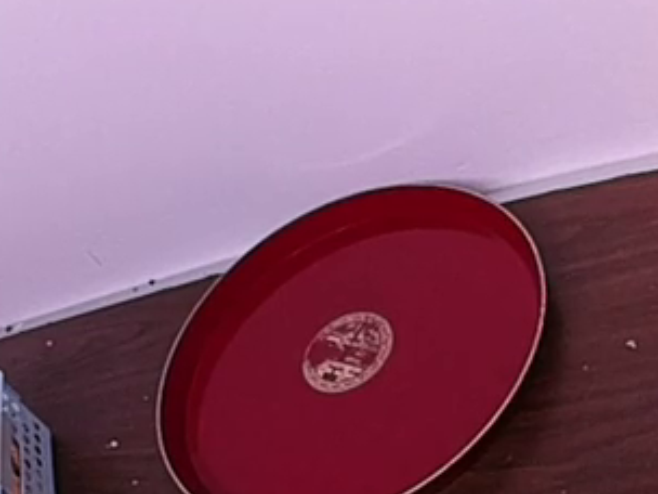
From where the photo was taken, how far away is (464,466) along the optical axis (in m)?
0.403

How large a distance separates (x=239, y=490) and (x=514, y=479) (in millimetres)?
190

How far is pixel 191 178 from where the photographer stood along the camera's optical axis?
2.154 ft

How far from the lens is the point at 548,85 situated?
531 millimetres

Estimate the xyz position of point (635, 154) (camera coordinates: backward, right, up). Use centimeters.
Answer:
(-54.8, 24.0, 7.8)

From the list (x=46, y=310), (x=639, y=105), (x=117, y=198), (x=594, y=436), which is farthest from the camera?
(x=46, y=310)

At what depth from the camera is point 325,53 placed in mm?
552

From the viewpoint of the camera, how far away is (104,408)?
2.037 feet

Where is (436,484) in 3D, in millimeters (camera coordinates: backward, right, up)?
(-399, 60, -134)

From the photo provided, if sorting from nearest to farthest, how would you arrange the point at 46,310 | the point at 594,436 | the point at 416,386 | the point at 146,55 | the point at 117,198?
the point at 594,436 < the point at 416,386 < the point at 146,55 < the point at 117,198 < the point at 46,310

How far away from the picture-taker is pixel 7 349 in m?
0.789

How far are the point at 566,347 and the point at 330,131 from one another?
10.51 inches

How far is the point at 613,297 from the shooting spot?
452 millimetres

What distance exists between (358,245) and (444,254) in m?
0.085

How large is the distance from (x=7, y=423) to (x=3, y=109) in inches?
11.22

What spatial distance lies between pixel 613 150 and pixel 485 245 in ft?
0.449

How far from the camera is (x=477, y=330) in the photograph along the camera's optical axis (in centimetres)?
47.9

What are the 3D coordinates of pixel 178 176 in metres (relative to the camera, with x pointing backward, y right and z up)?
(-0.657, -0.136, 0.065)

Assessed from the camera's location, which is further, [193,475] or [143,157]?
[143,157]

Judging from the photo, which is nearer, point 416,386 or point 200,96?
point 416,386

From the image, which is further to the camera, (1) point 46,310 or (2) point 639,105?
(1) point 46,310

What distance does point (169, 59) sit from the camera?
22.81 inches

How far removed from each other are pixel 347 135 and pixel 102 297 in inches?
13.53
